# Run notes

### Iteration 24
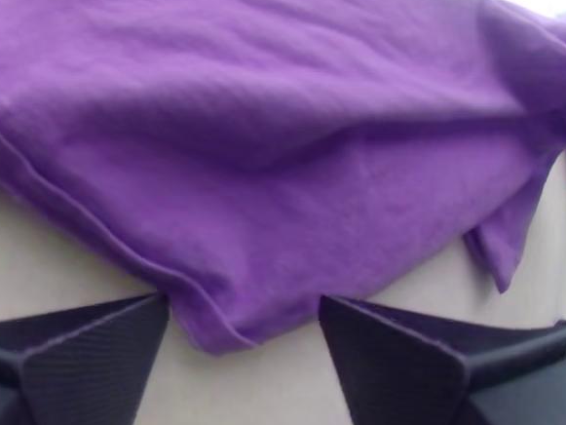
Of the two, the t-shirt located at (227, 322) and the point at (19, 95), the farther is the t-shirt located at (227, 322).
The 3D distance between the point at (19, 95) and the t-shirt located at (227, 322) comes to 9.3 cm.
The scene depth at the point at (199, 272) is 9.7 cm.

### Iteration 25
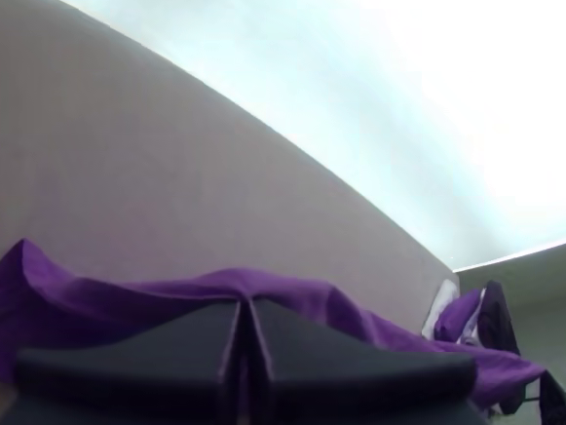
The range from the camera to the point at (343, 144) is 64.4 cm.
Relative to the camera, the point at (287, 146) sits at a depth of 45.8 cm.
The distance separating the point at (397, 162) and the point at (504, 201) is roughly 37.7 cm.
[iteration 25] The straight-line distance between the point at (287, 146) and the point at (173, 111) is 17.5 cm.
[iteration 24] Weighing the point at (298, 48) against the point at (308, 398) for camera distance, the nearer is the point at (298, 48).
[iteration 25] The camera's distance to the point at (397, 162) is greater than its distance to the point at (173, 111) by 34.5 cm.
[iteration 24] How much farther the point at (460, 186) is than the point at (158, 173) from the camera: 5.9 cm.
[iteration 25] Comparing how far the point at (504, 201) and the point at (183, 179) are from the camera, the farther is the point at (504, 201).
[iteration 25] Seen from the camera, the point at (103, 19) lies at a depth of 39.3 cm.
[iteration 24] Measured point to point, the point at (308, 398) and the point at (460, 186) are 13.1 cm apart.
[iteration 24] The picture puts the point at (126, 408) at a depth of 7.4 cm.
